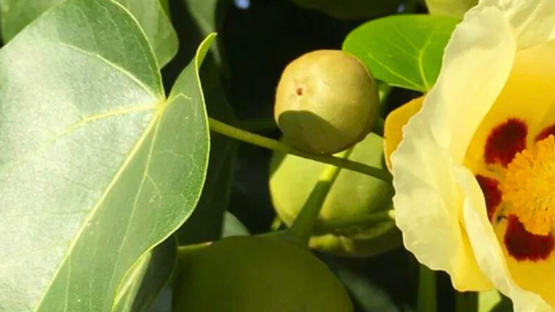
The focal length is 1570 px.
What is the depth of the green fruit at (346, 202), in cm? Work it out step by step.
Edge pixels: (274, 211), (392, 189)
Physical size ≈ 2.3 cm
Size in the image = √((392 − 274)² + (211 − 189)²) = 120 px
Distance = focal length × physical size / size in the image = 1570 × 2.3 / 120 = 30.1 cm
